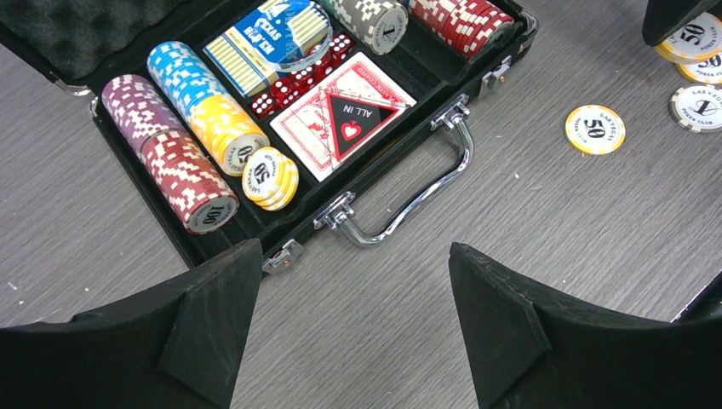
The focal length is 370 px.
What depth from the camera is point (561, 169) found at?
0.260 m

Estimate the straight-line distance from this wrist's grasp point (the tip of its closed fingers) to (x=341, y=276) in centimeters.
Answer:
11.3

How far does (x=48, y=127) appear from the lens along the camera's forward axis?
1.102 ft

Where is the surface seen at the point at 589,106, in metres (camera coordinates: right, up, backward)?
(0.169, 0.073, -0.270)

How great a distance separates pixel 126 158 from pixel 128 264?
0.081 metres

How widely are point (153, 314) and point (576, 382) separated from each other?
3.19 inches

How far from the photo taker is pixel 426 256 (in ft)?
0.834

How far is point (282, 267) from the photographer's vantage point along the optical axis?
0.243 metres

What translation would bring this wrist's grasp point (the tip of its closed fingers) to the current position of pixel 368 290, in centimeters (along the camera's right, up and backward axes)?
(0.8, -4.0, -10.3)

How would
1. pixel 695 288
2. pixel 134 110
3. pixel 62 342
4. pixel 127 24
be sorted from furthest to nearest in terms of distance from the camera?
pixel 127 24 → pixel 134 110 → pixel 695 288 → pixel 62 342

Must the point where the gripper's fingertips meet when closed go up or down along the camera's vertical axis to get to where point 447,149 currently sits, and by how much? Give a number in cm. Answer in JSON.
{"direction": "up", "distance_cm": 6.0}

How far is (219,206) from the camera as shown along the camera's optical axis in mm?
251

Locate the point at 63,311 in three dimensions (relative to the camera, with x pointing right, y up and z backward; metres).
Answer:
(-0.227, -0.081, -0.278)

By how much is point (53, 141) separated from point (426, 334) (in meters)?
0.364

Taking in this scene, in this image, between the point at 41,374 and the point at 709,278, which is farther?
the point at 709,278

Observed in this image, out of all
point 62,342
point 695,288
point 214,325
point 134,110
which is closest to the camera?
point 62,342

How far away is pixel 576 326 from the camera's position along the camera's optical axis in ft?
0.206

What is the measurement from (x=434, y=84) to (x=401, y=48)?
0.045 metres

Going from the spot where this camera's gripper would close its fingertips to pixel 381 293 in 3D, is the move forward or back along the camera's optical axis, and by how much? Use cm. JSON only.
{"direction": "forward", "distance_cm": 10.1}

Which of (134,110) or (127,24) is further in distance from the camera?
(127,24)

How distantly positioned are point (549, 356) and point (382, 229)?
188 millimetres

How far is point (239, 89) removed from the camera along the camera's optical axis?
28.5cm

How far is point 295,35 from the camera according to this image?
0.286 meters

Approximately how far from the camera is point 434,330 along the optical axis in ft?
0.784

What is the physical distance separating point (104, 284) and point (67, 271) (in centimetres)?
3.6

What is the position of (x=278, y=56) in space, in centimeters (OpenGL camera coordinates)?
(-6.3, 11.5, -28.3)
